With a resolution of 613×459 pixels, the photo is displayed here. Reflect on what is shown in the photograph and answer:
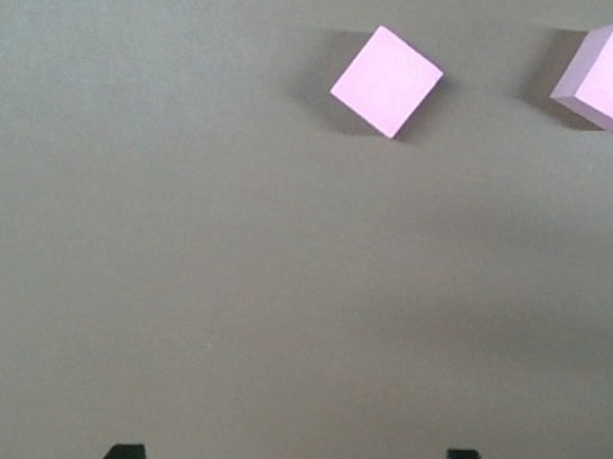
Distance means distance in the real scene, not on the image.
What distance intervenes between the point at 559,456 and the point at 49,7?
1.983 feet

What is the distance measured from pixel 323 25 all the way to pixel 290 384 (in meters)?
0.318

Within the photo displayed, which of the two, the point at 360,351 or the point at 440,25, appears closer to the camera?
the point at 440,25

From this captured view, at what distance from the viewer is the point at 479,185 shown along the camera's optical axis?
58.5cm

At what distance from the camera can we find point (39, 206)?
23.51 inches

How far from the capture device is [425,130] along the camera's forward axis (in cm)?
57.8

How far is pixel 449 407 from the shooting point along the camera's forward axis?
61.8cm

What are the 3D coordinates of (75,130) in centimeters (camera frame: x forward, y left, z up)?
(58.5, 19.5, 8.4)

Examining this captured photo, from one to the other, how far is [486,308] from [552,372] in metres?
0.090

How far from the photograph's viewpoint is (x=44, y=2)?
569 millimetres

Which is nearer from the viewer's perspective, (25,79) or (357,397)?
(25,79)

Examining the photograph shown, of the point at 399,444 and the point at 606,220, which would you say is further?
the point at 399,444

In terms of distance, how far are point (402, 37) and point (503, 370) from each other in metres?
0.311

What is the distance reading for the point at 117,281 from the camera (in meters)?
0.606

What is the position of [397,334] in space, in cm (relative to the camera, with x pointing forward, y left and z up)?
(60.8, -8.2, -9.5)

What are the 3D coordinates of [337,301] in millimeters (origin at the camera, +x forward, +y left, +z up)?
(604, -29, -64)

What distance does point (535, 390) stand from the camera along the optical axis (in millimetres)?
614

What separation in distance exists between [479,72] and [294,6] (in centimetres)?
16.5

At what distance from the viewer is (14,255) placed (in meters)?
0.605

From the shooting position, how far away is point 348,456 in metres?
0.629

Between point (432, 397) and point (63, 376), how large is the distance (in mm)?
337
